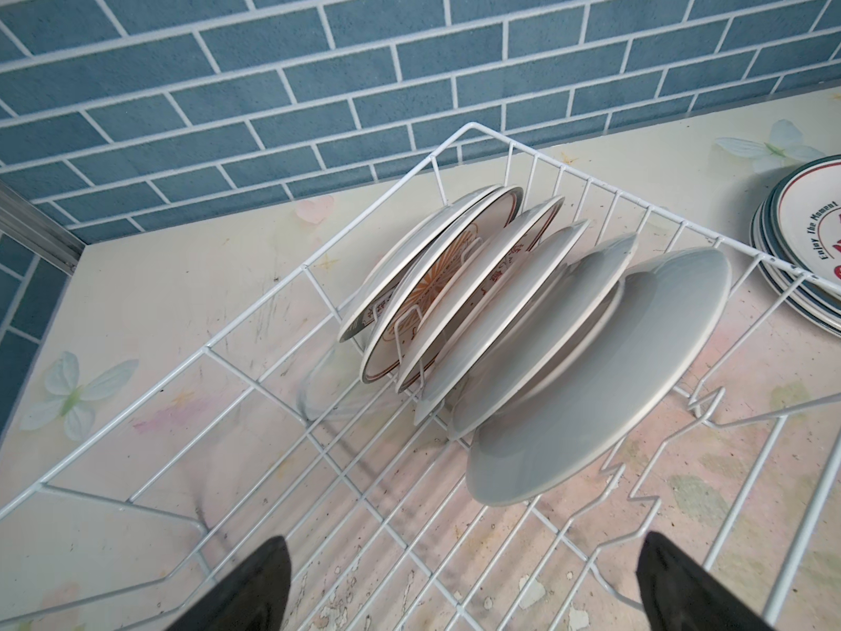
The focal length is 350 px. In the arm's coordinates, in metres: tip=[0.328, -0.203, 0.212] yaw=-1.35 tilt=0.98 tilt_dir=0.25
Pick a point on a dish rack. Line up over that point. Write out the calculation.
Dish rack: pixel (112, 606)
Spot straight below the gripper: (471, 557)
Gap right in the image ≈ -0.289 m
Gap up in the image ≈ -0.028 m
Image right, in the arm's axes = (cos(yaw), sin(yaw)) = (cos(-1.35), sin(-1.35)) = (0.219, -0.976)
Image up, in the arm's axes = (-sin(yaw), cos(yaw)) = (0.976, 0.219)
Move = gap right × image right + gap up × image up = -0.289 × (0.219, -0.976) + (-0.028) × (0.976, 0.219) = (-0.091, 0.276) m
Goal = tip + move = (0.328, -0.203) + (-0.091, 0.276) = (0.237, 0.073) m
Distance to move = √((-0.091)² + 0.276²) = 0.291 m
Lined up before moving (within 0.02 m)? 0.291 ≥ 0.02, so no
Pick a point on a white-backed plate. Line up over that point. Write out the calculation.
White-backed plate: pixel (508, 296)
Spot straight below the gripper: (471, 557)
Gap right in the image ≈ 0.025 m
Gap up in the image ≈ 0.112 m
Image right, in the arm's axes = (cos(yaw), sin(yaw)) = (cos(-1.35), sin(-1.35)) = (0.219, -0.976)
Image up, in the arm's axes = (-sin(yaw), cos(yaw)) = (0.976, 0.219)
Move = gap right × image right + gap up × image up = 0.025 × (0.219, -0.976) + 0.112 × (0.976, 0.219) = (0.115, 0.000) m
Goal = tip + move = (0.328, -0.203) + (0.115, 0.000) = (0.443, -0.203) m
Distance to move = √(0.115² + 0.000²) = 0.115 m
Lined up before moving (within 0.02 m)? 0.115 ≥ 0.02, so no
